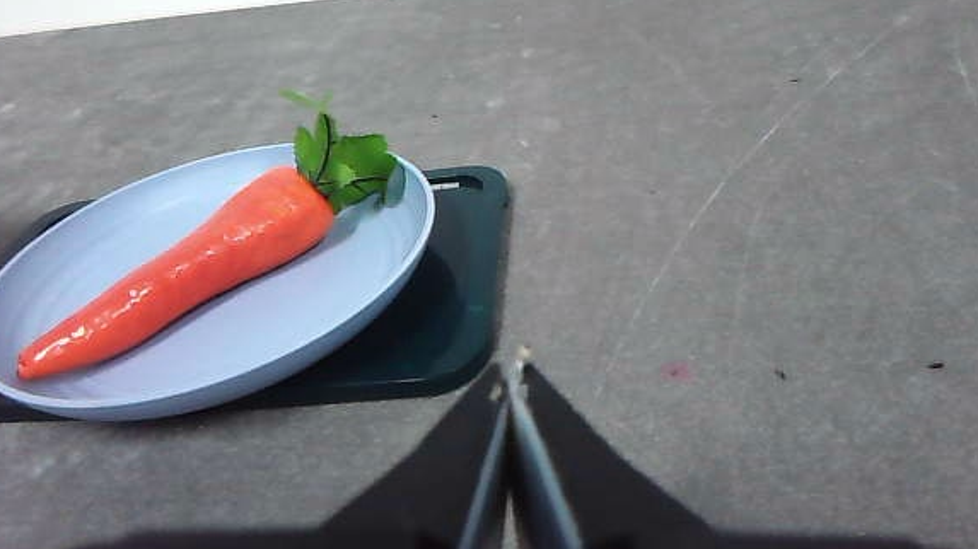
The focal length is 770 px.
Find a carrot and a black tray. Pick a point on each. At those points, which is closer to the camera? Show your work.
Carrot: pixel (282, 212), depth ≈ 34.6 cm
Black tray: pixel (425, 346), depth ≈ 30.6 cm
Compare the depths: 30.6 < 34.6
Answer: black tray
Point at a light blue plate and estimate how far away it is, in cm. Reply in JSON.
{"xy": [263, 331], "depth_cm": 32.3}
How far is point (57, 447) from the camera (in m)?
0.30
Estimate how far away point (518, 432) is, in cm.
10.9
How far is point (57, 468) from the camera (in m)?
0.29
